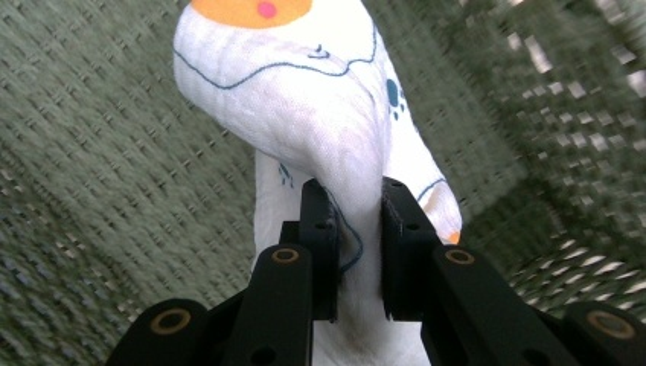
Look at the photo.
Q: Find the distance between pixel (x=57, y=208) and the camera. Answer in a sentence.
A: The distance from the camera to pixel (x=57, y=208) comes out to 20.8 centimeters.
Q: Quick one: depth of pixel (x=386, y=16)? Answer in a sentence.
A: From where the picture was taken, pixel (x=386, y=16) is about 19.5 centimeters away.
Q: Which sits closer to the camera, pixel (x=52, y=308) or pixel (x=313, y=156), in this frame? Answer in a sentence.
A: Out of pixel (x=52, y=308) and pixel (x=313, y=156), closest to the camera is pixel (x=313, y=156).
